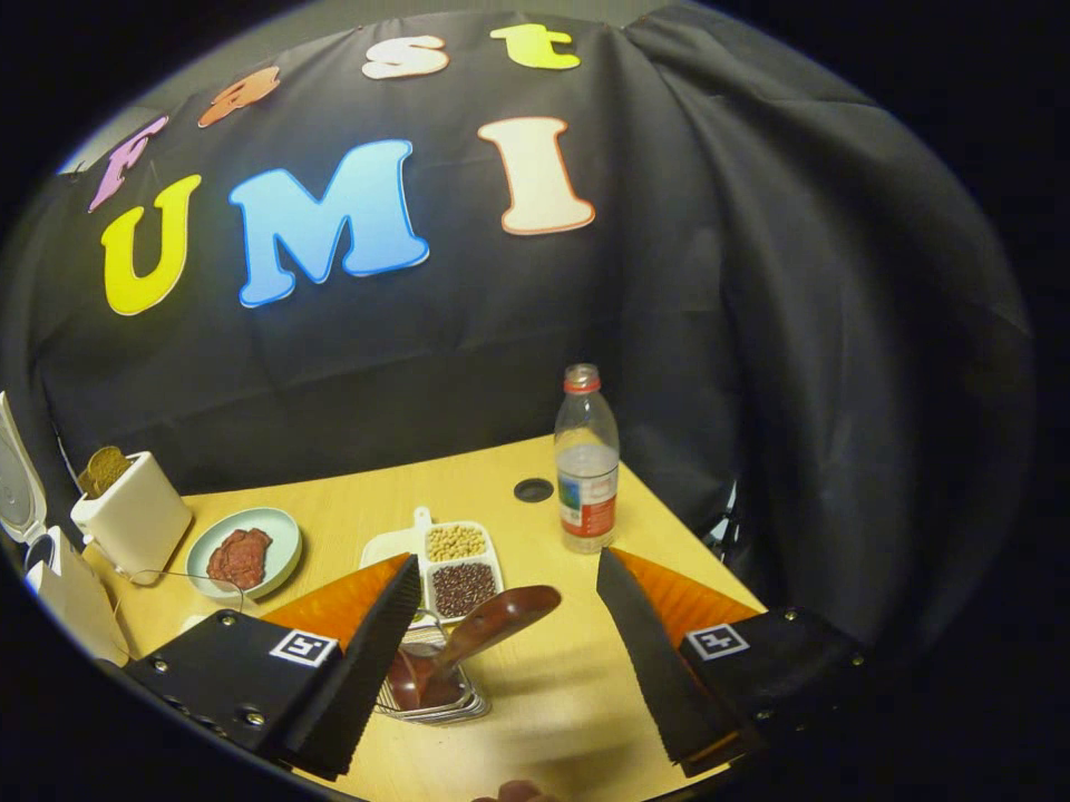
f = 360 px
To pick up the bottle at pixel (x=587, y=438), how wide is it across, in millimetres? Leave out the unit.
56

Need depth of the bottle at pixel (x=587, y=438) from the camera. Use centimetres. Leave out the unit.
30.1

